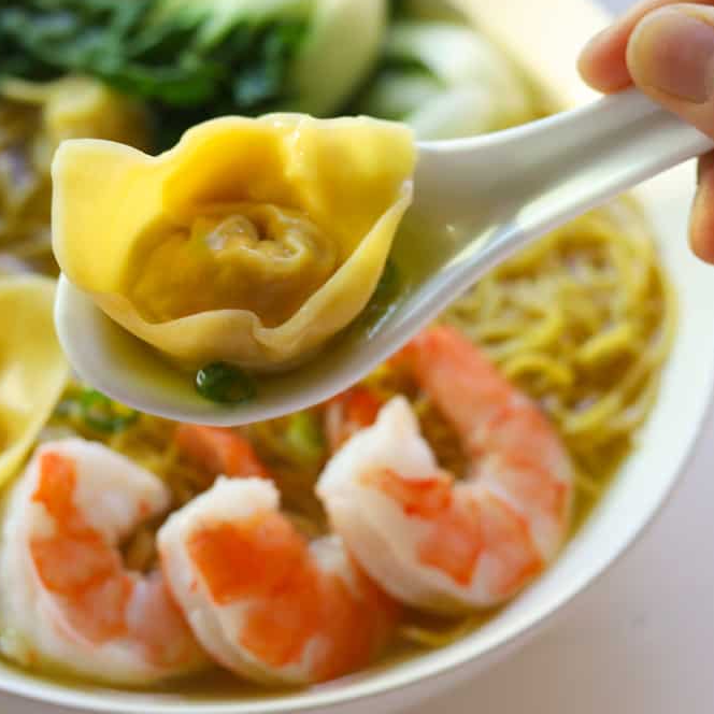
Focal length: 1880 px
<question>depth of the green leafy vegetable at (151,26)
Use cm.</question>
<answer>38.6 cm.</answer>
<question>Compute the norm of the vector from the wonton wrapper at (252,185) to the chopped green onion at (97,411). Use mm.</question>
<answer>71 mm.</answer>
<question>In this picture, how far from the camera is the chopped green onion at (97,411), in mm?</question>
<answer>335 mm.</answer>
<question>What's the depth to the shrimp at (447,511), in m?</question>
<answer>0.298 m.</answer>
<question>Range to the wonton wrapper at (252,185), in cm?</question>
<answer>28.0 cm.</answer>
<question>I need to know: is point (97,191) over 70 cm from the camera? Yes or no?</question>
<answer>No.</answer>
